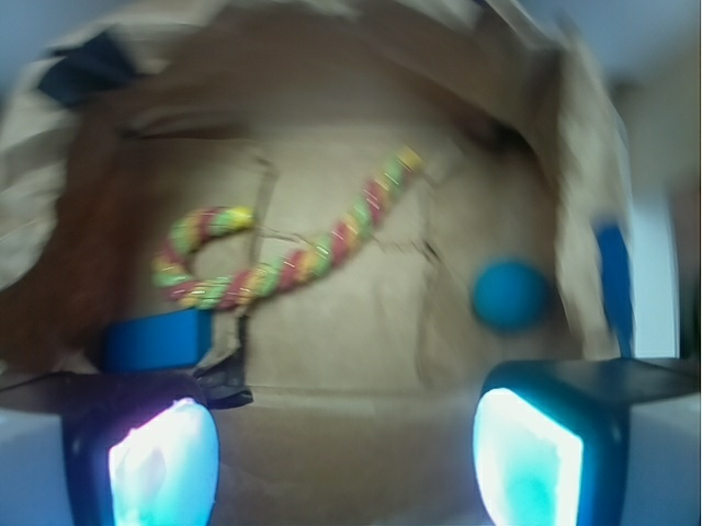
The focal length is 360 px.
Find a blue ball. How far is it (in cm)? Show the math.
Location: (512, 293)
Edges: (473, 295), (550, 295)
Span in the image = 550 - 473 = 77 px
Actual span ~ 3.9 cm
Depth = focal length * actual span / span in the image = 360 * 3.9 / 77 = 18.2 cm
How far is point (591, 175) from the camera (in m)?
0.114
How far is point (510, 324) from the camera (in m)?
0.190
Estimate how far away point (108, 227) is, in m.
0.219
